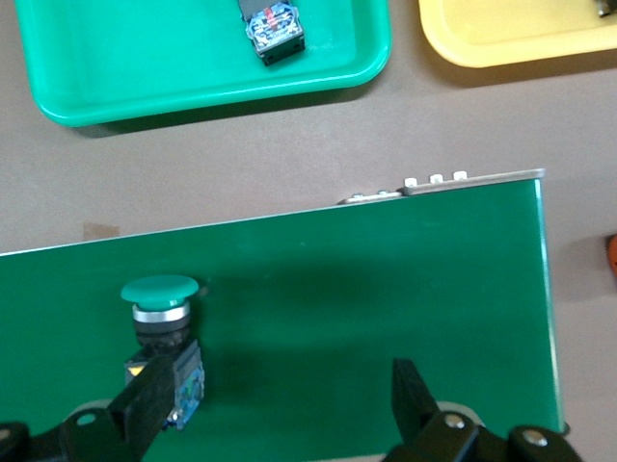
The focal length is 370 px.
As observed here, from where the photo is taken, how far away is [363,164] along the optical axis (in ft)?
0.909

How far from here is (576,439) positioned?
0.932 feet

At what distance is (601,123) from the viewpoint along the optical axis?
265 mm

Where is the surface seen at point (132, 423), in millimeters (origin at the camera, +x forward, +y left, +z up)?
(116, 56, -60)

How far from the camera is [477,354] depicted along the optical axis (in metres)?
0.215

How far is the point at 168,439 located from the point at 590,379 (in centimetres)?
30.4

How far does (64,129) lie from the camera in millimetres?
287

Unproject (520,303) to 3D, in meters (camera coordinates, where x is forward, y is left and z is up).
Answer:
(0.213, -0.120, -0.041)

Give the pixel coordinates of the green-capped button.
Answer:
(165, 351)

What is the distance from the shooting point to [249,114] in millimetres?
279

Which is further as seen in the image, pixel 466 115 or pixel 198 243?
pixel 466 115

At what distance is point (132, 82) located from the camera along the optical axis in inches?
11.05

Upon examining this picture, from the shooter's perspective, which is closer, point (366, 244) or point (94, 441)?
point (94, 441)

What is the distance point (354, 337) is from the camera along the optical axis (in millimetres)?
216

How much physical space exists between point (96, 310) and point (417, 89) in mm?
260

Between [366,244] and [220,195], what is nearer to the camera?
[366,244]

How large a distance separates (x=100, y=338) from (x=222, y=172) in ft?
0.454

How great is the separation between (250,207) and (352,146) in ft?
0.292
